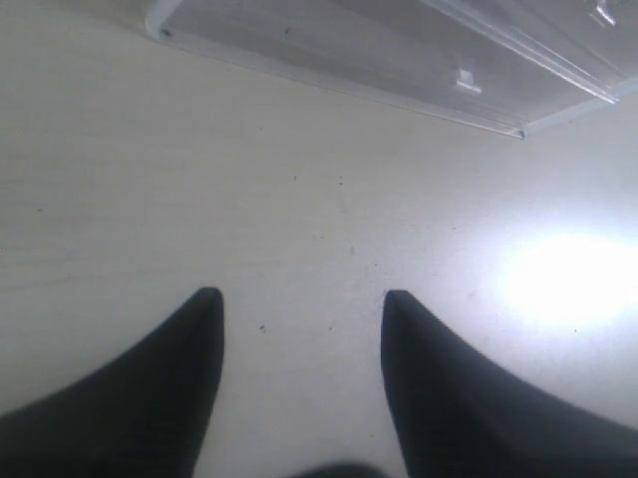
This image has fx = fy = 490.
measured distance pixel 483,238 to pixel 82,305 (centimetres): 26
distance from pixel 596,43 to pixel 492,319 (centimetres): 18
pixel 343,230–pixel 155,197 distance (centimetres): 10
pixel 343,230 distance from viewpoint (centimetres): 25
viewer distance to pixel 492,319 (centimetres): 31
